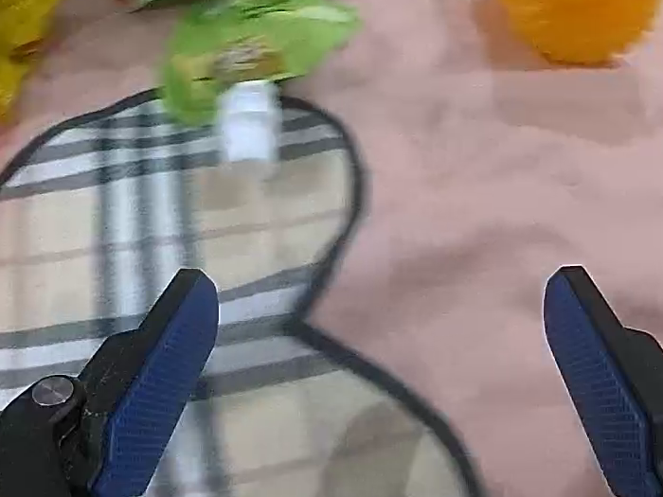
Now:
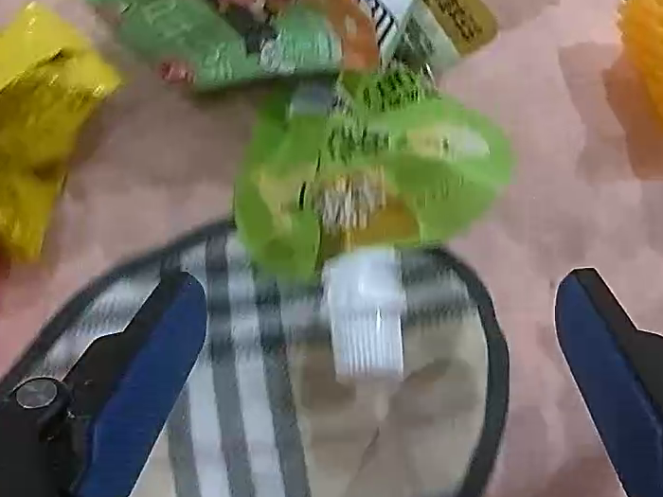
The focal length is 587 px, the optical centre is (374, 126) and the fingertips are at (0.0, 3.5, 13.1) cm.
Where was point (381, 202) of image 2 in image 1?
[260, 51]
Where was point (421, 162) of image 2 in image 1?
[291, 20]
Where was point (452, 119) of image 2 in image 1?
[324, 5]
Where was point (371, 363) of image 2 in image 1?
[247, 154]
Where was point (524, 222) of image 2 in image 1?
[390, 97]
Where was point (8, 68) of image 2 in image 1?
out of view
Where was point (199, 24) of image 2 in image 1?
out of view
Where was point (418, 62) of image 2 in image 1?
out of view
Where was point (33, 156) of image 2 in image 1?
[11, 41]
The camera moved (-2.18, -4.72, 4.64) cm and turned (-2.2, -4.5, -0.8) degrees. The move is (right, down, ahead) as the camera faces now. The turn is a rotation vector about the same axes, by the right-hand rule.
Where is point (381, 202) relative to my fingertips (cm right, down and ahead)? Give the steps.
In image 1: (260, 51)
Lens distortion: small
Without the rotation = (260, 51) rotated by (2.2, 4.5, 0.8) degrees = (308, 28)
Parallax in y = 28 - 202 = -174 px
Pixels from centre = 28 - 126 = -98 px
Depth = (focal length · move down - pixels from centre · move ahead) / parallax = (587 · (-4.72) - (-98) · 4.64) / (-174) = (-2770.64 - (-454.72)) / (-174) = -2315.92 / (-174) = 13.3 cm
Right of the camera = (x - centre x) · depth / focal length = (381 - 374) · 13.3 / 587 = 0.2 cm
Down from the camera = (y - centre y) · depth / focal length = (202 - 126) · 13.3 / 587 = 1.7 cm
Offset = (right, down, depth) - fingertips = (0.2, 1.7, 13.3) - (0.0, 3.5, 13.1) = (0.2, -1.8, 0.2) cm
Between the fingers? maybe
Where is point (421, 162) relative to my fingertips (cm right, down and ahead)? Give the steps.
In image 1: (291, 20)
Lens distortion: small
Without the rotation = (291, 20) rotated by (2.2, 4.5, 0.8) degrees = (339, -3)
Parallax in y = -3 - 162 = -165 px
Pixels from centre = -3 - 126 = -129 px
Depth = (focal length · move down - pixels from centre · move ahead) / parallax = (587 · (-4.72) - (-129) · 4.64) / (-165) = (-2770.64 - (-598.56)) / (-165) = -2172.08 / (-165) = 13.2 cm
Right of the camera = (x - centre x) · depth / focal length = (421 - 374) · 13.2 / 587 = 1.1 cm
Down from the camera = (y - centre y) · depth / focal length = (162 - 126) · 13.2 / 587 = 0.8 cm
Offset = (right, down, depth) - fingertips = (1.1, 0.8, 13.2) - (0.0, 3.5, 13.1) = (1.1, -2.7, 0.1) cm
Between the fingers? no
